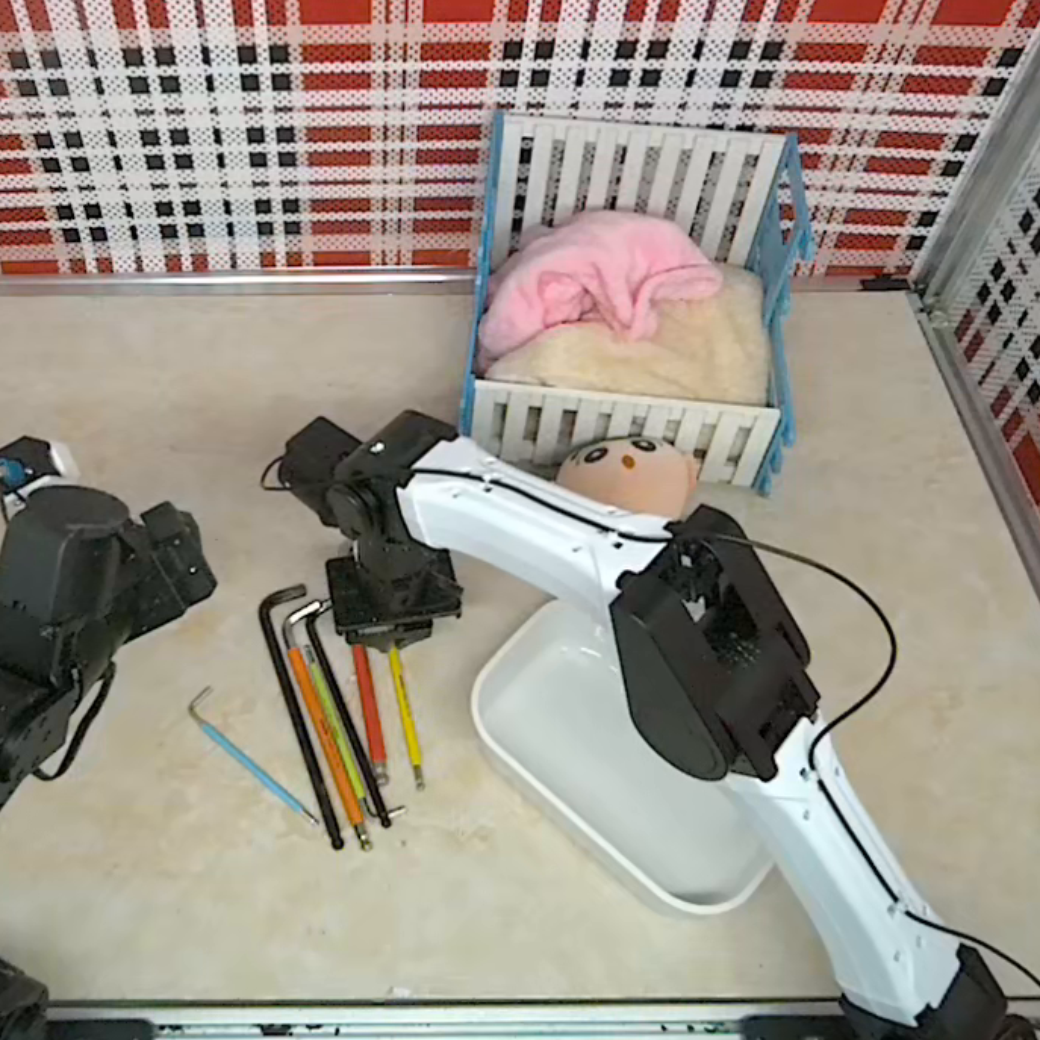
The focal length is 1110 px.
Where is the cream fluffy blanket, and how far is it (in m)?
(712, 342), 1.063 m
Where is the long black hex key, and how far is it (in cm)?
(265, 610), 97.1 cm
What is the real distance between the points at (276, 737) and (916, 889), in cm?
47.1
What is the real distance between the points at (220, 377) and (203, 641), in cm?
30.0
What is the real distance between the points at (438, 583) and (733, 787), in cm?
31.5
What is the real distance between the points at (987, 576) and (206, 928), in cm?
74.4
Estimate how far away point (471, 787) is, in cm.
88.8
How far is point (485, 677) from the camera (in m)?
0.87
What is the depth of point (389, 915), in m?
0.83
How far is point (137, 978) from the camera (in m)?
0.80
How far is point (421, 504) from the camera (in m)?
0.71
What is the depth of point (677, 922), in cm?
81.7
